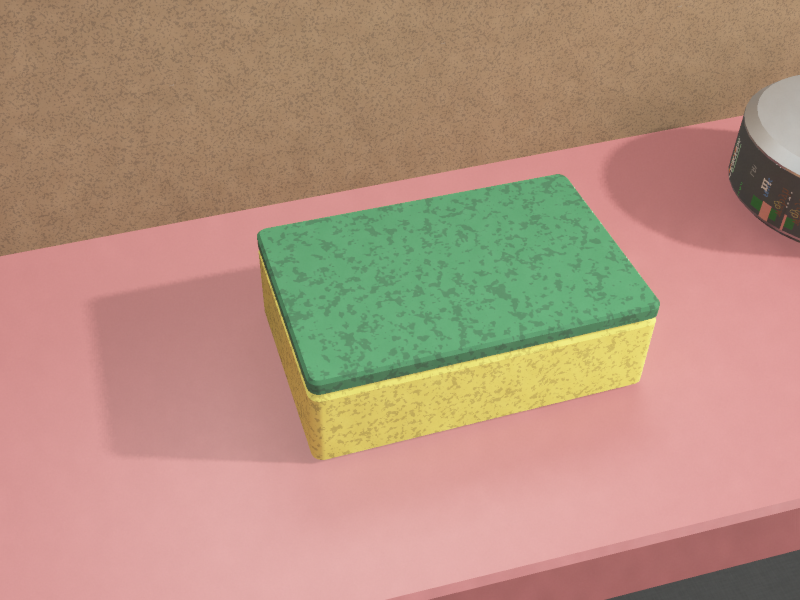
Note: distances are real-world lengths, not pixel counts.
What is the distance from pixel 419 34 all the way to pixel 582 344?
13.9 centimetres

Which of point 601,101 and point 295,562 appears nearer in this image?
point 295,562

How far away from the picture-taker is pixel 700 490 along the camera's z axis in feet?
1.00

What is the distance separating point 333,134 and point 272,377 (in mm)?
108

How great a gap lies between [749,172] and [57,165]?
0.26 m

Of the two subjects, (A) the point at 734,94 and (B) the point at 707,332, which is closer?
(B) the point at 707,332

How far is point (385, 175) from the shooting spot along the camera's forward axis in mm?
413

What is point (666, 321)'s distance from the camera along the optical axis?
14.08 inches

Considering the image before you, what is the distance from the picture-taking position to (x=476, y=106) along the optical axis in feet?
1.33

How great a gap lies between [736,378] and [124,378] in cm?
20.6

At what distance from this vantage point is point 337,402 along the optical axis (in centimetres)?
29.1

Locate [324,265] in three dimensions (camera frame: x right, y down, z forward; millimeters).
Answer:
(-24, -11, 320)

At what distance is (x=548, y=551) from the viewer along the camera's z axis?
0.29 meters

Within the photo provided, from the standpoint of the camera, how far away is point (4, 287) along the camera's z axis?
36.5cm

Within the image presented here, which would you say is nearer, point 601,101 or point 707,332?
point 707,332

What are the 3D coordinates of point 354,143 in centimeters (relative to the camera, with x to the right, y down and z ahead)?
(-1.8, -6.2, 39.7)

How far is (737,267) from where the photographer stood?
14.96 inches
